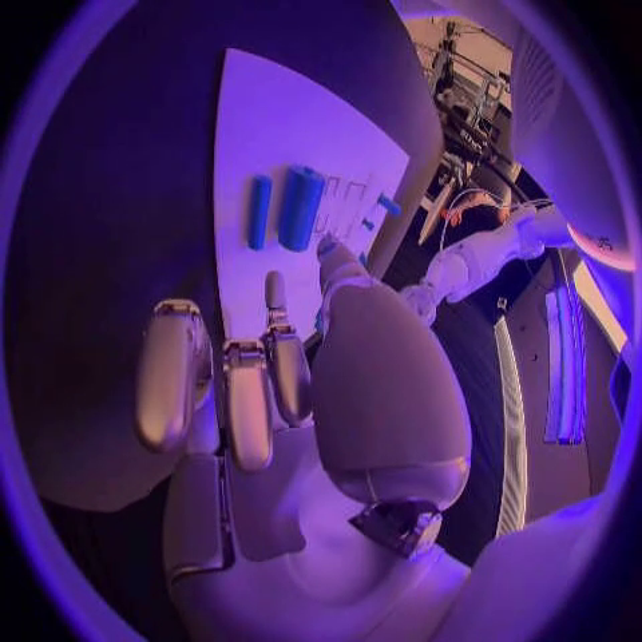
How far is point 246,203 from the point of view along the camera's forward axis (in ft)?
0.414

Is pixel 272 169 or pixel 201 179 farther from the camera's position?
pixel 272 169

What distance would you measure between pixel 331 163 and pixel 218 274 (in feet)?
0.479

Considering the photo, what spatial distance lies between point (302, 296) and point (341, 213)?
0.125 metres

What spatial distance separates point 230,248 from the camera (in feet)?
0.456

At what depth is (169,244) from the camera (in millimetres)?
96

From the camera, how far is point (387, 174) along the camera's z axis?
0.266 meters

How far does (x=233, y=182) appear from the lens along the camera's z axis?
0.107 meters

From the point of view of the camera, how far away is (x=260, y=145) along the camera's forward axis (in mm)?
103

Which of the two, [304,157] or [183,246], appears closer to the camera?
[183,246]

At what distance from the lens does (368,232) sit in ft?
1.130

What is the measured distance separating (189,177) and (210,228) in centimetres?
3.7

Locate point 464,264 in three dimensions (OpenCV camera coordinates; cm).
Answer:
(34.9, -10.6, 33.0)

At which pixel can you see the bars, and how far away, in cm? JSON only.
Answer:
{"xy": [300, 206], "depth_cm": 13.6}

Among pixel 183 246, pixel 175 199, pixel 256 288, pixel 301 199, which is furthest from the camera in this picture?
pixel 256 288

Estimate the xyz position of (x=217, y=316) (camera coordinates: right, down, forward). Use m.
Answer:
(-0.105, -0.003, 0.174)

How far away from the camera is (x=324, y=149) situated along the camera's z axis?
0.146m

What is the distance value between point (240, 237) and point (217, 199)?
0.122 feet
